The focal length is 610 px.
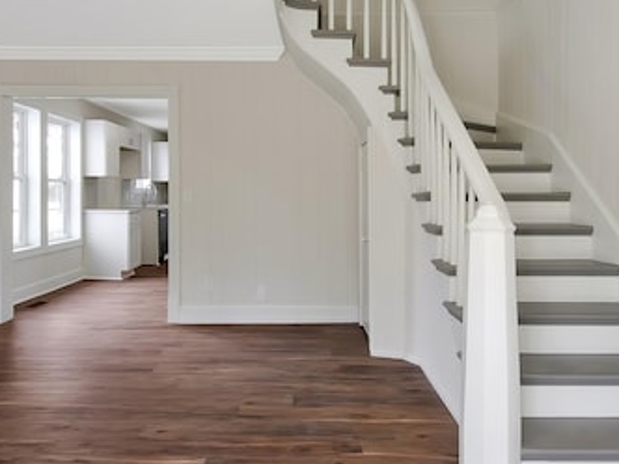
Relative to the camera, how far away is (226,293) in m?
5.16

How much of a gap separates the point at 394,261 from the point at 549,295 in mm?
1240

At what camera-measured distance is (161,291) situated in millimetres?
6793

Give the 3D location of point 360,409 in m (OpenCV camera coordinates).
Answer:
(0.26, 0.90, 3.23)

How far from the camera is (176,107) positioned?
5.01 metres

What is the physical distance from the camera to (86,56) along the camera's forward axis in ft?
16.2

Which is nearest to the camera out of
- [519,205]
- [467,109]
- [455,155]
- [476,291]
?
[476,291]

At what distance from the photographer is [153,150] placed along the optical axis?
10018mm

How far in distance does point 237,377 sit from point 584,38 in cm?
284

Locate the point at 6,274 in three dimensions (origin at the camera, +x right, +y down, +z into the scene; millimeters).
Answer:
(-2581, 354, 5191)

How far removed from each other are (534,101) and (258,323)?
2766 mm

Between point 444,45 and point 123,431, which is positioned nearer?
point 123,431

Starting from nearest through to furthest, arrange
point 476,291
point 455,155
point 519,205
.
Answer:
1. point 476,291
2. point 455,155
3. point 519,205

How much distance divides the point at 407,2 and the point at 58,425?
3018 millimetres

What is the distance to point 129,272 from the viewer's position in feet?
25.7

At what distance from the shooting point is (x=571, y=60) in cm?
361

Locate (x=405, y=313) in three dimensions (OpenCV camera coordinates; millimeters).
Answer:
(642, 538, 4142)

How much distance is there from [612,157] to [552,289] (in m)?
0.78

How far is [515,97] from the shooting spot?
4626mm

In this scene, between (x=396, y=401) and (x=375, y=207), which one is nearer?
(x=396, y=401)

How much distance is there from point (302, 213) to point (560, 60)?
2.31 metres

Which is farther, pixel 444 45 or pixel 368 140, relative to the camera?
pixel 444 45

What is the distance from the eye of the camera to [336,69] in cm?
413
